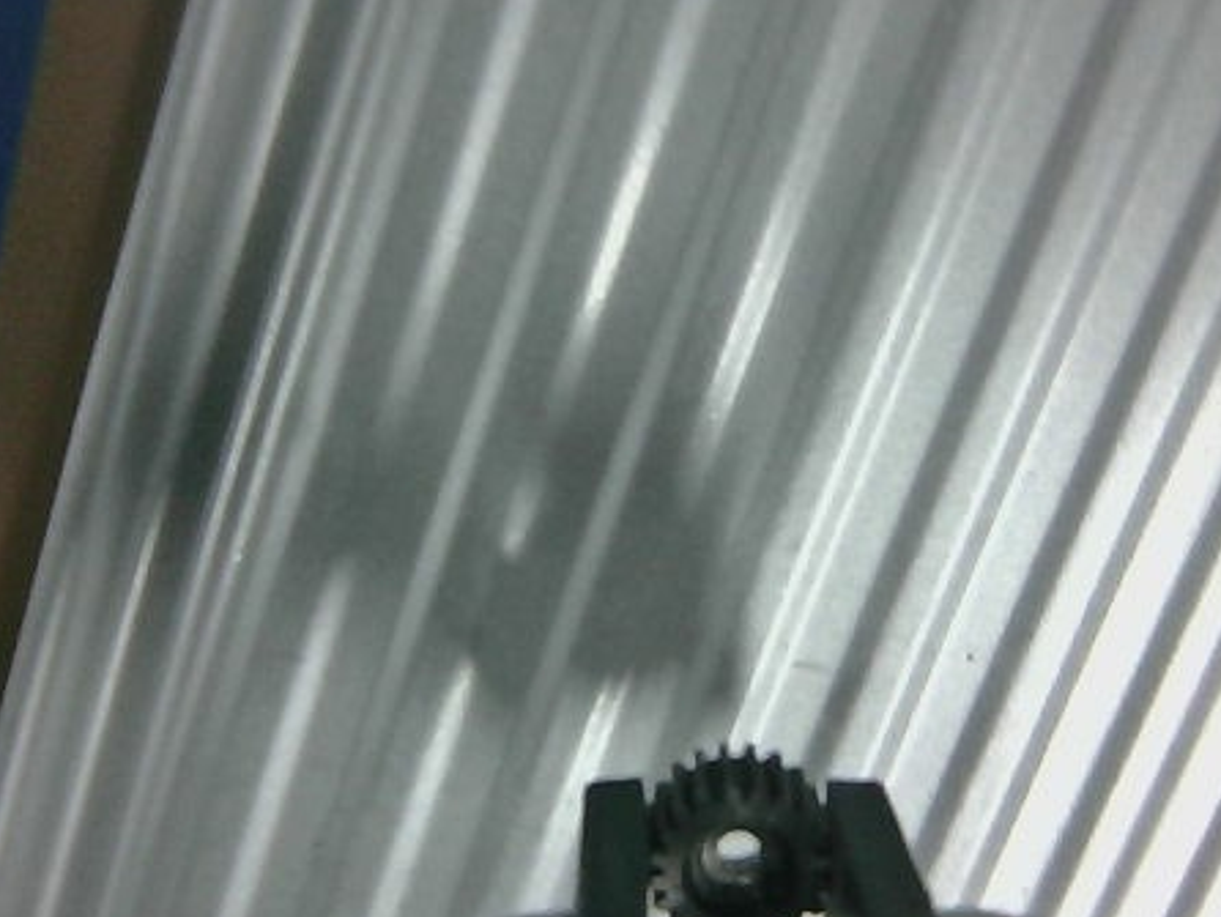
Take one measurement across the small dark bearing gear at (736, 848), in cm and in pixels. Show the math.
Real size ≈ 2.0 cm
Edge pixels: (655, 848), (825, 848)
Apparent size = 825 − 655 = 170 px
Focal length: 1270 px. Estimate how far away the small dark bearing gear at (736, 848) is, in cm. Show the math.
Distance = focal length × real size / apparent size = 1270 × 2.0 / 170 = 14.9 cm
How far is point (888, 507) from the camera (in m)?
0.172
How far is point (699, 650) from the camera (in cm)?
17.5
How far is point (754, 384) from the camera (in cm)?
16.8
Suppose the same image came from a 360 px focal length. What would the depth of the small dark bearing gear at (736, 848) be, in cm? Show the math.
Distance = focal length × real size / apparent size = 360 × 2.0 / 170 = 4.2 cm
